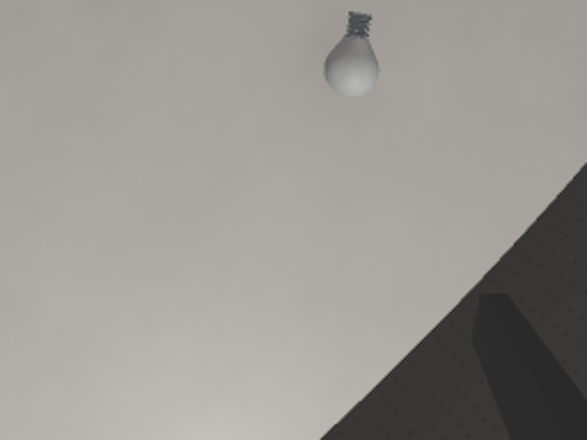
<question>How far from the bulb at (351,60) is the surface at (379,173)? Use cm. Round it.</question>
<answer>8</answer>
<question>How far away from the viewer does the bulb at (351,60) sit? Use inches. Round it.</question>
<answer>15</answer>
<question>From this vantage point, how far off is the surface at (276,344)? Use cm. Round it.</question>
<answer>45</answer>
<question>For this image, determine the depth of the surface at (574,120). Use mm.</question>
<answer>463</answer>
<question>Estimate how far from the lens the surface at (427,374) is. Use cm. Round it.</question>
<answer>100</answer>
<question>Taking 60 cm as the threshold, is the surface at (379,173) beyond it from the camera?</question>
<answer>no</answer>
